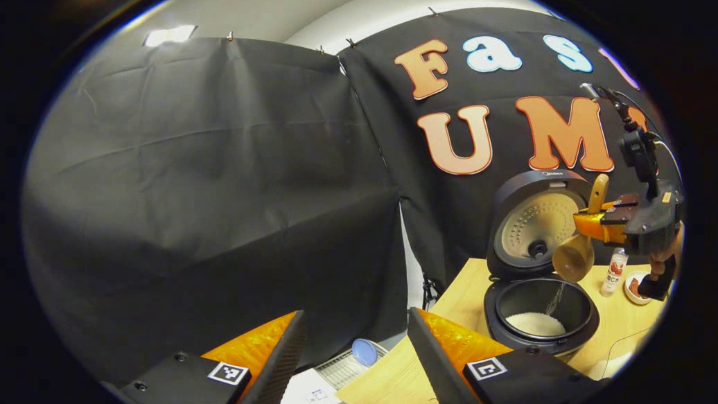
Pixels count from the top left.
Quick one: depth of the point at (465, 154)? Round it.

approximately 84 cm

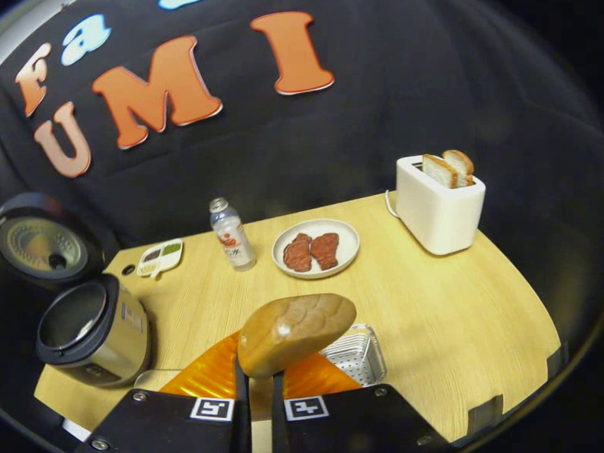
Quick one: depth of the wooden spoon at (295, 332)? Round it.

approximately 8 cm

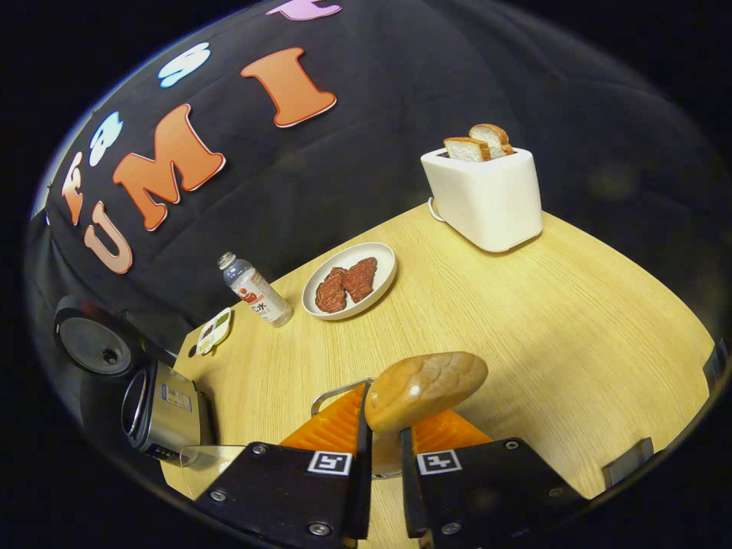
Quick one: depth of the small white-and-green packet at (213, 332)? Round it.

approximately 61 cm

